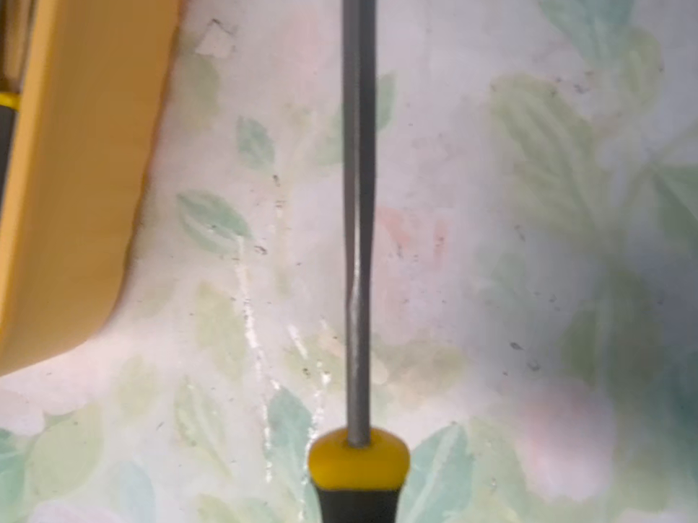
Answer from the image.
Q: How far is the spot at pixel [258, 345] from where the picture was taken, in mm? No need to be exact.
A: 186 millimetres.
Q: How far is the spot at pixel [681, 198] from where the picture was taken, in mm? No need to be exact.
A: 150 millimetres.
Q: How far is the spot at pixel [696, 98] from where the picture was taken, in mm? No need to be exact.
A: 149 millimetres.
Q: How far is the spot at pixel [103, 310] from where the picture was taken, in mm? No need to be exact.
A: 187 millimetres.
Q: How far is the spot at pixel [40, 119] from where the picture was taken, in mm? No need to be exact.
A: 129 millimetres.
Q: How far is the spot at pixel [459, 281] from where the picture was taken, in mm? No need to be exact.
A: 167 millimetres.
